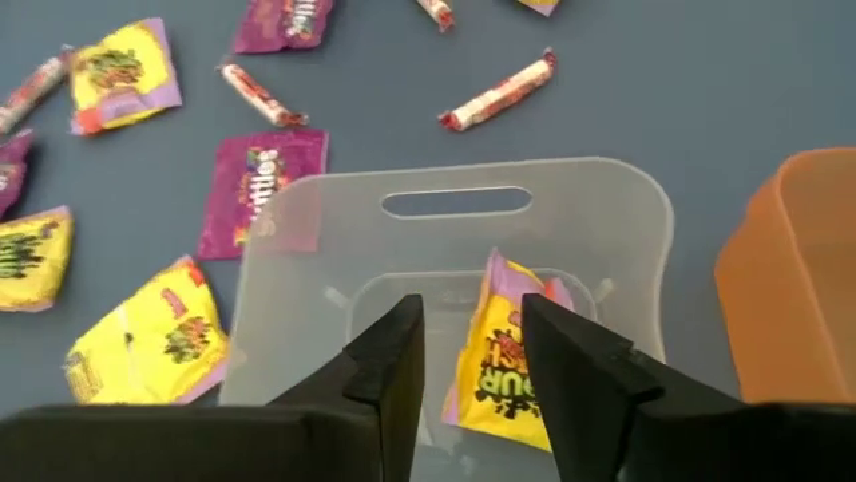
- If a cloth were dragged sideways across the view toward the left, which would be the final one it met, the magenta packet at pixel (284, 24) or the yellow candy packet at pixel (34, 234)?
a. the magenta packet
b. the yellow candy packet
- b
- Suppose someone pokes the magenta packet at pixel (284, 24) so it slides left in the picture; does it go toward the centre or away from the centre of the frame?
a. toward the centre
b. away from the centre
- b
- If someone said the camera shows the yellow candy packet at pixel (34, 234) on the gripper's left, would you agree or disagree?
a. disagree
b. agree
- b
